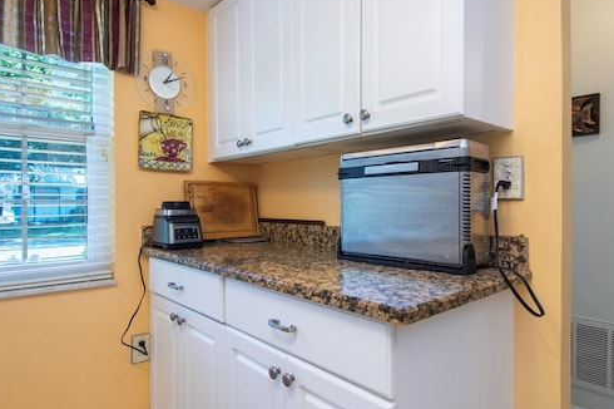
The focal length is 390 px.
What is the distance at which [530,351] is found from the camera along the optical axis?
3.91ft

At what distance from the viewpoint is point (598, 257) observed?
80.7 inches

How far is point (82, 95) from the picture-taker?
5.65 ft

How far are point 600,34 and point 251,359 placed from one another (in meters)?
2.34

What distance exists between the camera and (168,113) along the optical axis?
1947 mm

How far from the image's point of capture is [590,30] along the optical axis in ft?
6.66

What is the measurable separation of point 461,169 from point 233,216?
135 centimetres

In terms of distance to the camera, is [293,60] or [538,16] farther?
[293,60]

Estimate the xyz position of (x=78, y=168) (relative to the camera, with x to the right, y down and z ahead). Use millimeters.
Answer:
(-1025, -163, 1727)

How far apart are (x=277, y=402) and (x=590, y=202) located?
1.96m

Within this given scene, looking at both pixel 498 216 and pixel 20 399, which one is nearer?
pixel 498 216

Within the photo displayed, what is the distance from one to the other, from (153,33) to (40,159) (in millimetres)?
802

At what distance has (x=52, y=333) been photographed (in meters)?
1.66

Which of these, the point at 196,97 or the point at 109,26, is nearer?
the point at 109,26

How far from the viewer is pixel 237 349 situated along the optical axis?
126 centimetres

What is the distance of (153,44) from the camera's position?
190 cm

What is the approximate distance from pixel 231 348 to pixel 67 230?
0.97m

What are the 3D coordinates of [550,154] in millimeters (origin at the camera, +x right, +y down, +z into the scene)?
(717, -147, 1128)

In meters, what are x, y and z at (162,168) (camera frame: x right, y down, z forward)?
(-0.73, -0.18, 1.93)

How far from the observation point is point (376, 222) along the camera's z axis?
4.16ft

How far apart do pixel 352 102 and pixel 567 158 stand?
67 cm

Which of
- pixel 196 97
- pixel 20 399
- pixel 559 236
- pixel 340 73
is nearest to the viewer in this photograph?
pixel 559 236

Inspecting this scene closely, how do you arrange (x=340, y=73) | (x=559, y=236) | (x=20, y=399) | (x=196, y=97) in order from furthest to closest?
(x=196, y=97), (x=20, y=399), (x=340, y=73), (x=559, y=236)
